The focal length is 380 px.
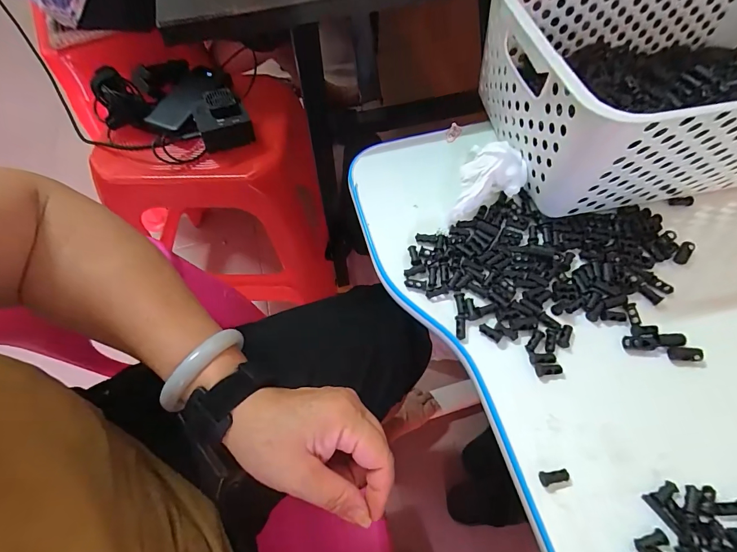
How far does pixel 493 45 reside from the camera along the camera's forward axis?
338mm

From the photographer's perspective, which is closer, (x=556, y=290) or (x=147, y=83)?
(x=556, y=290)

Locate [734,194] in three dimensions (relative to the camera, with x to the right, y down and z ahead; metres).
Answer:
(0.318, -0.071, 0.332)

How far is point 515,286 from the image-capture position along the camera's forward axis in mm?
288

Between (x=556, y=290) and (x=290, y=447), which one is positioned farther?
(x=556, y=290)

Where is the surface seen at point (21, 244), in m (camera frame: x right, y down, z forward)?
(-0.245, -0.022, 0.270)

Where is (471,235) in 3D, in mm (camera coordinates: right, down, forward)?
(83, -33, 310)

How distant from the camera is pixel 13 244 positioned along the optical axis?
26.8cm

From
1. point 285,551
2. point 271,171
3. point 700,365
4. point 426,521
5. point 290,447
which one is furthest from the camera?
point 426,521

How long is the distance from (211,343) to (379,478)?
0.470ft

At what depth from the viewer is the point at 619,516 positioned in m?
0.219

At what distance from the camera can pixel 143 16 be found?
0.693 m

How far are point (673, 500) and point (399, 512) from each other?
0.663 metres

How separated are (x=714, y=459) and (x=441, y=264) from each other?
205 millimetres

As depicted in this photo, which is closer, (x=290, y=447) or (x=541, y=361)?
(x=290, y=447)

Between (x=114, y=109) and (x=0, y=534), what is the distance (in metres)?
0.644

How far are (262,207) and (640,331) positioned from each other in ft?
1.812

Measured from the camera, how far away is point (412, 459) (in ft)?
2.719

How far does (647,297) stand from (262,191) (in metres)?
0.534

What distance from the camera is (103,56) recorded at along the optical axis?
75.5 centimetres

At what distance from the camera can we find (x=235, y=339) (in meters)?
0.287

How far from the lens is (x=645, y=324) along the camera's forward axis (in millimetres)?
273

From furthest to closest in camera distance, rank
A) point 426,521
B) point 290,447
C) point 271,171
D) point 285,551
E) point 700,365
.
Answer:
point 426,521 → point 271,171 → point 285,551 → point 700,365 → point 290,447
